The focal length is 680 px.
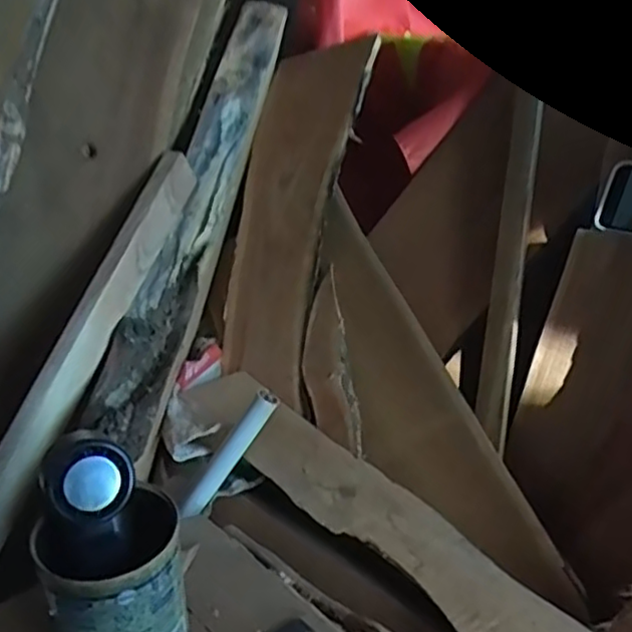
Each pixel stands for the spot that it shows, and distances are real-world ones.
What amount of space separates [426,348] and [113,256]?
0.360 metres

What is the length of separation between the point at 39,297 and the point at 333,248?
1.219ft

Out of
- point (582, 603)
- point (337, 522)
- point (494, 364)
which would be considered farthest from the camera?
point (494, 364)

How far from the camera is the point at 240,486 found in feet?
2.455

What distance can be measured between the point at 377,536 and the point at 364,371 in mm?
219

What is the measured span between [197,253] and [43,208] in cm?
18.8

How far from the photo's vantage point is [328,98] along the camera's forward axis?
1.044 m

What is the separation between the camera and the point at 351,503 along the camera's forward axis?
26.54 inches

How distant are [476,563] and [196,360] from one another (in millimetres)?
456

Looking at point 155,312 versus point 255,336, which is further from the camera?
point 255,336

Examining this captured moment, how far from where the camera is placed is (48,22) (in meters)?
0.738

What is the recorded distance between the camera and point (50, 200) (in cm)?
77.8

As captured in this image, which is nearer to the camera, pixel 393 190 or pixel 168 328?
pixel 168 328

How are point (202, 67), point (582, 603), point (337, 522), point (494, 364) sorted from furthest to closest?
point (202, 67)
point (494, 364)
point (337, 522)
point (582, 603)

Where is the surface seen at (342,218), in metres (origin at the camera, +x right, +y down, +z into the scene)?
(0.036, -0.133, 0.923)

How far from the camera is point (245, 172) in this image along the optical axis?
1.096 m

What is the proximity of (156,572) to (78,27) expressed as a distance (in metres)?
0.612

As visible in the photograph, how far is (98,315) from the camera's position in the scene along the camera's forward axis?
710 millimetres

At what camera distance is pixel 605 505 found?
0.610m

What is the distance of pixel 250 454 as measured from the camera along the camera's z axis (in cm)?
73.6

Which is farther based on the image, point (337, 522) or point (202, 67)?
point (202, 67)

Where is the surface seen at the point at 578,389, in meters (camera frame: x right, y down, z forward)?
(0.269, 0.076, 0.694)

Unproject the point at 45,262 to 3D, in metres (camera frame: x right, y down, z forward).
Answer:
(-0.312, -0.062, 0.781)
